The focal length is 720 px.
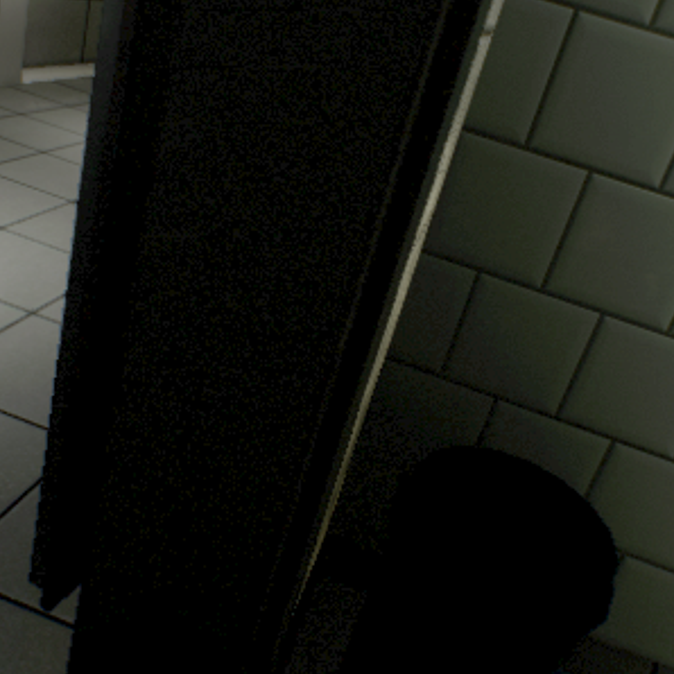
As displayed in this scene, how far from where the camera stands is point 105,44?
1041mm

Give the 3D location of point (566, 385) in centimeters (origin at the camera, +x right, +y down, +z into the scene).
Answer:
(47, 9, 146)

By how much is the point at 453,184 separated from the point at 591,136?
10.3 inches

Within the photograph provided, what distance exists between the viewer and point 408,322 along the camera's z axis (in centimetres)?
150

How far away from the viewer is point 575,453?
1.52 metres

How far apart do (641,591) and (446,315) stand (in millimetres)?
762

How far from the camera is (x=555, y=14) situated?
120 centimetres

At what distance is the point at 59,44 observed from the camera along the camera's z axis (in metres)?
5.33

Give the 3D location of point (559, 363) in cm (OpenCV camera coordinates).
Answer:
(45, 5, 145)

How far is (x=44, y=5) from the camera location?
500 cm

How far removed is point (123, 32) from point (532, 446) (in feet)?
3.64

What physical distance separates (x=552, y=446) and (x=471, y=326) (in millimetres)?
315

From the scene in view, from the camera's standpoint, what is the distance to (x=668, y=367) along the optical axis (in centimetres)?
140

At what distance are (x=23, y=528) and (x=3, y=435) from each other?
1.12 ft

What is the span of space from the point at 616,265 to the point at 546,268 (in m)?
0.13

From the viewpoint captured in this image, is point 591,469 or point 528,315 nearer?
point 528,315

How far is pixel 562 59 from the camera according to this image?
1.23m

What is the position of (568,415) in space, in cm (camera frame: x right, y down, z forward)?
(48, 16, 149)

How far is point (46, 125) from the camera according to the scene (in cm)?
436
